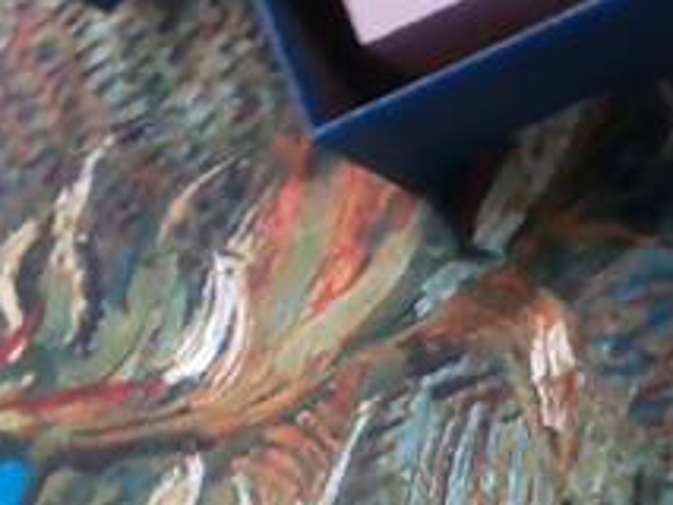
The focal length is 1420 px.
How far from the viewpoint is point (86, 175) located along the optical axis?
49.1 cm

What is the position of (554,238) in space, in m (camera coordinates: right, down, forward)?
(0.066, -0.005, 0.432)

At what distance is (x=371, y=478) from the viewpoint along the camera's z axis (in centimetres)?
44.4

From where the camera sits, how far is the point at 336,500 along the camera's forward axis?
0.448m

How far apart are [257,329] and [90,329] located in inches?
2.31

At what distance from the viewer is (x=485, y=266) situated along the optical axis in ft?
1.442

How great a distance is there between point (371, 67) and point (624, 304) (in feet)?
0.332

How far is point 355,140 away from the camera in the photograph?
0.398 m

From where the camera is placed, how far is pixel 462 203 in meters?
0.445

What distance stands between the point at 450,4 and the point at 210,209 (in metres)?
0.125

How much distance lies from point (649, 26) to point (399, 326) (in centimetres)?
12.2

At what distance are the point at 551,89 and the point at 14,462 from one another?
0.219 metres

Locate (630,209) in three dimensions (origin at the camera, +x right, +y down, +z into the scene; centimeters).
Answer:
(8.8, -1.3, 42.3)

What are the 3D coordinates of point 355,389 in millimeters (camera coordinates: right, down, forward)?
(6, 43, 450)

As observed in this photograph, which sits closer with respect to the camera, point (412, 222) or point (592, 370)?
point (592, 370)

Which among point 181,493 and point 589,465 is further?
point 181,493

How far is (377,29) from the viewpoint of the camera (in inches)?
15.63

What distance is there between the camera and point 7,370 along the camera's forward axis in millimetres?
497

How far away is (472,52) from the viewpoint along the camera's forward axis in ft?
1.337

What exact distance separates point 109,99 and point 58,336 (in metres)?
0.080
